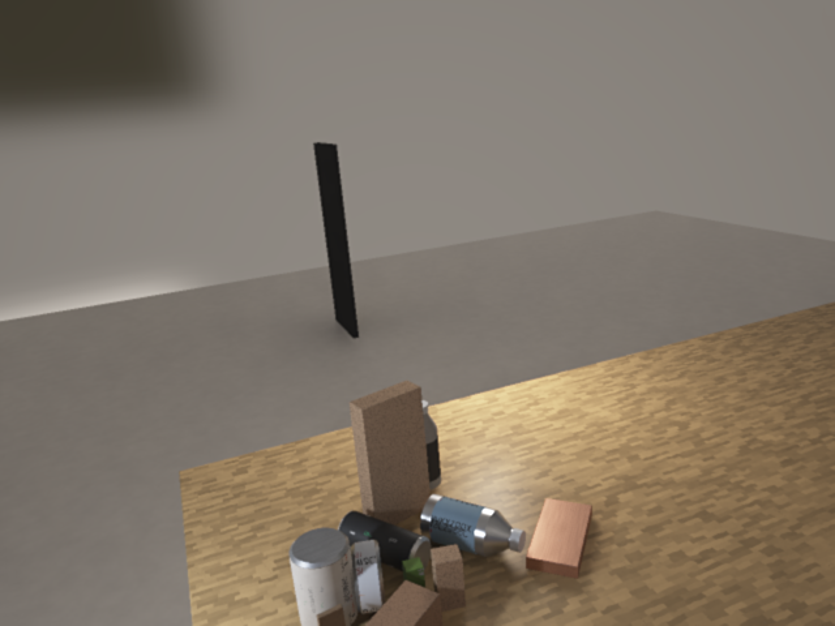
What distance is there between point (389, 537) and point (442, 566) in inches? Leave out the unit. 4.5
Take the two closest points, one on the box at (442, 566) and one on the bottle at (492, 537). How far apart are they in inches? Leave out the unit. 2.1
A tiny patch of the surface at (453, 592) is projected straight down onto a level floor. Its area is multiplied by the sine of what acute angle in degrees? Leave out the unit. 0
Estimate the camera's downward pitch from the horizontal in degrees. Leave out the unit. 18
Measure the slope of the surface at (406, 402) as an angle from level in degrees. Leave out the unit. 90
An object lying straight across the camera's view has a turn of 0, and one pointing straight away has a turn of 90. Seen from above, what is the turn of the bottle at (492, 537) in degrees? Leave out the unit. 29
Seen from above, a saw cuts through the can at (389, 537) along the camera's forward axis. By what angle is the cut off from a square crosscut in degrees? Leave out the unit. 34
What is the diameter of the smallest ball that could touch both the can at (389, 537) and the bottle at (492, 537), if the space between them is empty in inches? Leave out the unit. 0.6
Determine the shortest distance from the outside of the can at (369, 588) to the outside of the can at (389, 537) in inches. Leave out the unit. 0.5
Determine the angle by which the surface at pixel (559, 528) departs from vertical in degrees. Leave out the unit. 90
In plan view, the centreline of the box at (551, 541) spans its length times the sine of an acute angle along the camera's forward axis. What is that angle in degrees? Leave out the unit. 68
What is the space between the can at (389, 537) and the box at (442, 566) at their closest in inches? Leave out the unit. 1.5
